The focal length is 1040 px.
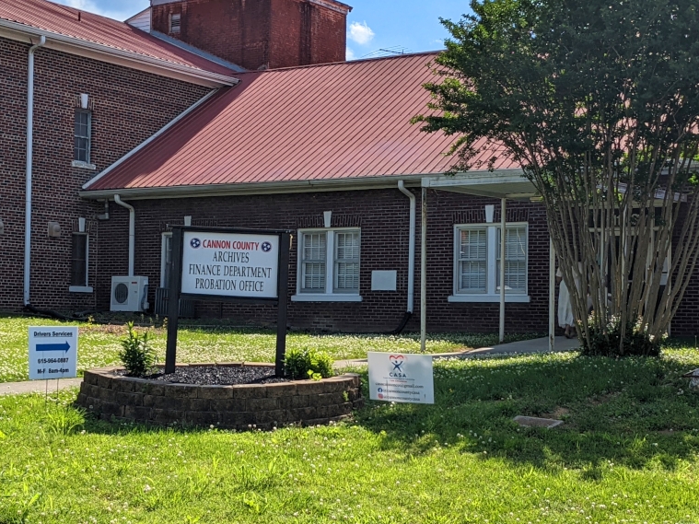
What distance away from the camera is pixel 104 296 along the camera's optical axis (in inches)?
1069

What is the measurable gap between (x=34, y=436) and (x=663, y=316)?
27.7ft

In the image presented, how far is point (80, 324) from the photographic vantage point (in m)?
21.9

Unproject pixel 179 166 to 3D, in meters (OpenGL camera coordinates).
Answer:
(-4.25, 2.39, -25.90)

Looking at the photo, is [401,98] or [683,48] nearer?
[683,48]

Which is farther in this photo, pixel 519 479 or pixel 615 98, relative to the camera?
pixel 615 98

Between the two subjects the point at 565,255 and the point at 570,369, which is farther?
the point at 565,255

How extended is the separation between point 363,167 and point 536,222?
411 centimetres

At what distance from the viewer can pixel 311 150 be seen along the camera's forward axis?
80.4 feet

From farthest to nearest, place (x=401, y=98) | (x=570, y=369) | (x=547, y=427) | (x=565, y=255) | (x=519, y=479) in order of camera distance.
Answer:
1. (x=401, y=98)
2. (x=565, y=255)
3. (x=570, y=369)
4. (x=547, y=427)
5. (x=519, y=479)

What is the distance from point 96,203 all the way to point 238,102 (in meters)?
5.02

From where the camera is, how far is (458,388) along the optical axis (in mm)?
10872

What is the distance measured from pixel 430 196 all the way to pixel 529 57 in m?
9.03

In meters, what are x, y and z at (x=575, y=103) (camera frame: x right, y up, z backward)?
(2.94, 2.06, -13.51)

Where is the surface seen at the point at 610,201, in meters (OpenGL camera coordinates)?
(3.41, 0.79, -13.56)

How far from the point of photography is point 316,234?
24034 millimetres

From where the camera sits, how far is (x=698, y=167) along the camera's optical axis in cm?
1761

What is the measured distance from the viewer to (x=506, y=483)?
717 centimetres

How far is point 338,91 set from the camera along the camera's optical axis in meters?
27.8

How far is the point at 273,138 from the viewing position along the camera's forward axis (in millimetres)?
25975

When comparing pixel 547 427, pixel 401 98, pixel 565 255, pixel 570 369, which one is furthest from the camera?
pixel 401 98

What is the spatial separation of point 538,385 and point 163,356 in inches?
234

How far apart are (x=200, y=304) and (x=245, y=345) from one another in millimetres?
8475
